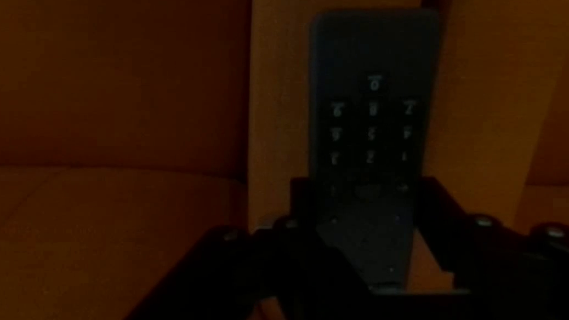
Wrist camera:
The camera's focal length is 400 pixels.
The spot at pixel x=50, y=307 nearer to the lens than the spot at pixel x=437, y=58? Answer yes or no.
Answer:
no
From where this photo was taken, how far away is the spot at pixel x=163, y=64? Reply in plain English.
Answer:
That's 39.7cm.
depth of the spot at pixel x=27, y=221
Reply in plain English.
Answer:
It's 32.4cm away.
For the spot at pixel x=82, y=211 and the spot at pixel x=106, y=175, whose distance to the camera is larger? Reply in plain English.
Answer:
The spot at pixel x=106, y=175.
the depth at the spot at pixel x=275, y=79? Reply in plain English.
Answer:
Roughly 22.7cm.
Quick check: how far is the spot at pixel x=27, y=221 from the spot at pixel x=437, y=58? Reply in plain English.
Answer:
I get 32.5cm.
